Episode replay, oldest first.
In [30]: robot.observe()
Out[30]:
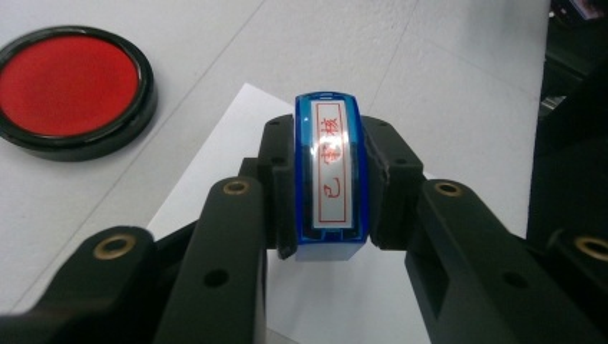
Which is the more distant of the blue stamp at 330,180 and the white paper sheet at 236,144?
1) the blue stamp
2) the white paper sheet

2)

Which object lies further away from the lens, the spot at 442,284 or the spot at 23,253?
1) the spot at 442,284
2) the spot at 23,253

2)

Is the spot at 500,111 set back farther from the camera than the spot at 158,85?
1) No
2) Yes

2)

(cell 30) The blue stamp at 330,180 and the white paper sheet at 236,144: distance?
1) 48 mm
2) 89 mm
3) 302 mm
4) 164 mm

2)

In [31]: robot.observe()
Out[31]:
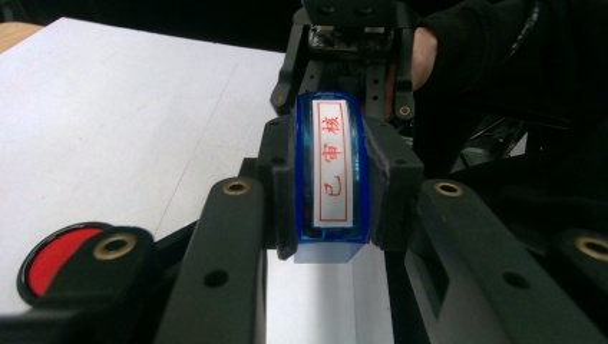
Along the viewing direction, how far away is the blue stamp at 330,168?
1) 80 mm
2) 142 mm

1)

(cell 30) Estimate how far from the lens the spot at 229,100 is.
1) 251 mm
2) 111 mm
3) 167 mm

3)

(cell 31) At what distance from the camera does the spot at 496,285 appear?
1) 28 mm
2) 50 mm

2)

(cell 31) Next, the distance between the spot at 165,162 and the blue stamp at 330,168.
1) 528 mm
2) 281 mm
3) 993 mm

2)

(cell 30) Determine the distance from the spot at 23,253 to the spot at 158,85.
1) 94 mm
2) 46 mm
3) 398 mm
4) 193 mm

1)

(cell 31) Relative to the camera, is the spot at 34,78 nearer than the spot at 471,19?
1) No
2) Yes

1)

